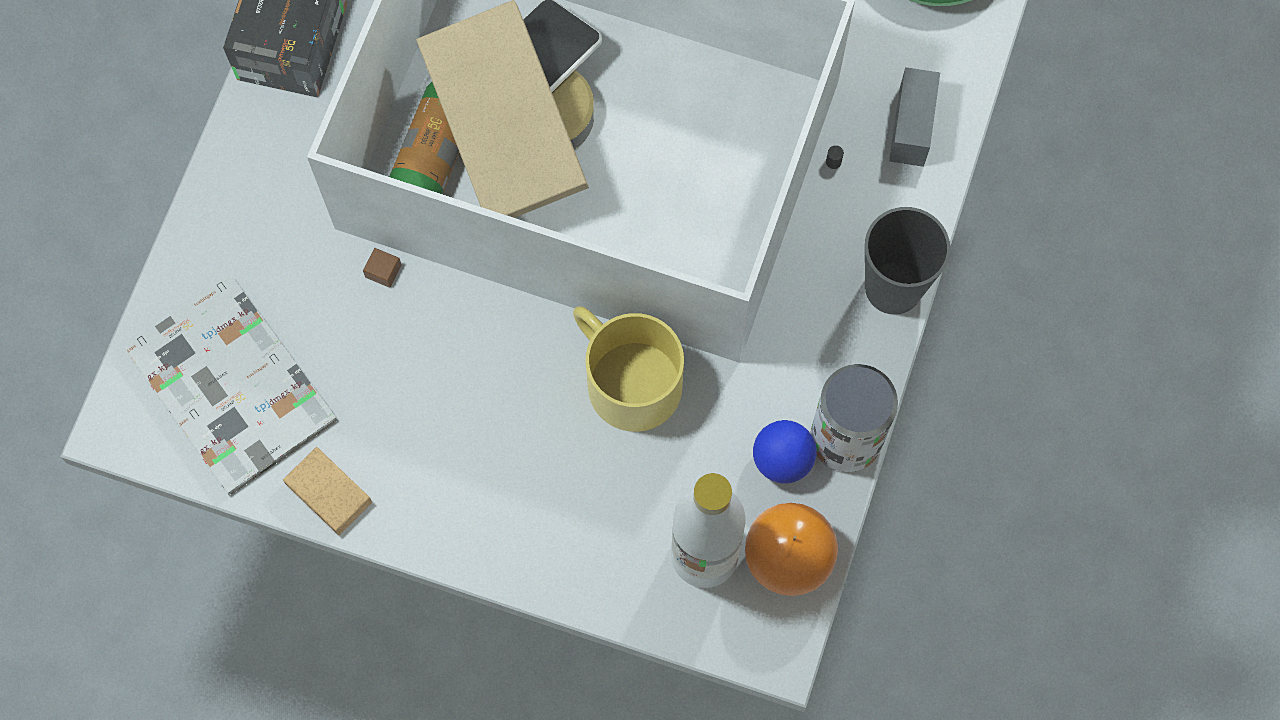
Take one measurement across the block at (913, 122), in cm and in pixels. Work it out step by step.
Real span ≈ 8.8 cm
Opposite edges: (908, 163), (921, 70)
Span in pixels = √((921 − 908)² + (163 − 70)²) = 94 px
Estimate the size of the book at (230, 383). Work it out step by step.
Real span ≈ 17.4 cm
Opposite edges: (178, 310), (283, 458)
Span in pixels = √((283 − 178)² + (458 − 310)²) = 181 px
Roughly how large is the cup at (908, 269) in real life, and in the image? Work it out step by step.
Real span ≈ 9.5 cm
Opposite edges: (908, 207), (908, 310)
Span in pixels = 310 − 207 = 103 px
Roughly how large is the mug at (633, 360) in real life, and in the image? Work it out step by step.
Real span ≈ 10.5 cm
Opposite edges: (624, 314), (647, 429)
Span in pixels = √((647 − 624)² + (429 − 314)²) = 117 px
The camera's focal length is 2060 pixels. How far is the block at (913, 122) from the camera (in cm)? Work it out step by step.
Distance from the camera = focal length × real span ÷ span in pixels = 2060 × 8.8 ÷ 94 = 192.9 cm
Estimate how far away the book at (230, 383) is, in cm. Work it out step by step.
Distance from the camera = focal length × real span ÷ span in pixels = 2060 × 17.4 ÷ 181 = 198.0 cm
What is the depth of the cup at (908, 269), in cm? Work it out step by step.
Distance from the camera = focal length × real span ÷ span in pixels = 2060 × 9.5 ÷ 103 = 190.0 cm
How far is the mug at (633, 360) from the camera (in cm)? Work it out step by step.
Distance from the camera = focal length × real span ÷ span in pixels = 2060 × 10.5 ÷ 117 = 184.9 cm
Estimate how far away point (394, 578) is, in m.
2.627
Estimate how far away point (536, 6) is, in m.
1.954
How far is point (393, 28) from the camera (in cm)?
188.7
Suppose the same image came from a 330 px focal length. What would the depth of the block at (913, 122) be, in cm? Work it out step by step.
Distance from the camera = focal length × real span ÷ span in pixels = 330 × 8.8 ÷ 94 = 30.9 cm
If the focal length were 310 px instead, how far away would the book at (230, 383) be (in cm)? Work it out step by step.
Distance from the camera = focal length × real span ÷ span in pixels = 310 × 17.4 ÷ 181 = 29.8 cm
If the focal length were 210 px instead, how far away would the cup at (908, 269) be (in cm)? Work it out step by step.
Distance from the camera = focal length × real span ÷ span in pixels = 210 × 9.5 ÷ 103 = 19.4 cm
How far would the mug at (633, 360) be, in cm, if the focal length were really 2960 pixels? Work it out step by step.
Distance from the camera = focal length × real span ÷ span in pixels = 2960 × 10.5 ÷ 117 = 265.6 cm
